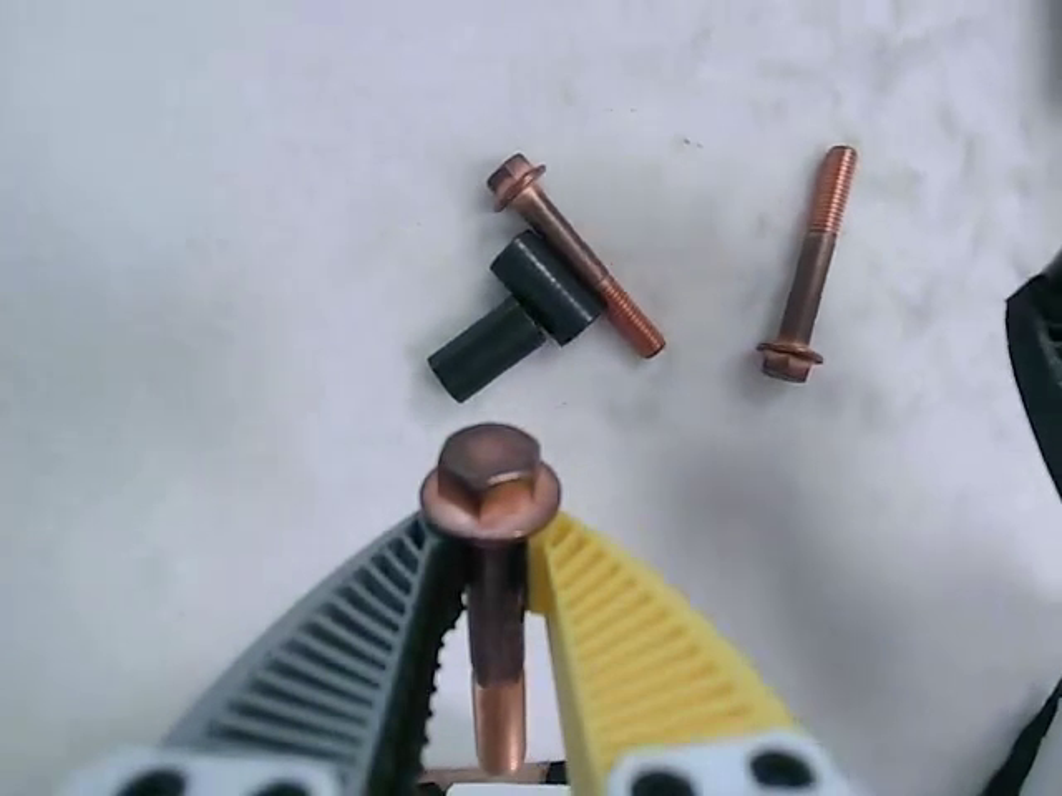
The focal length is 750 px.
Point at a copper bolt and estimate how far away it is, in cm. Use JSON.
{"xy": [515, 186], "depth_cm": 24.1}
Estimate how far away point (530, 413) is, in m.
0.256
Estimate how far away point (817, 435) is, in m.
0.247
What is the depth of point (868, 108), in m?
0.238
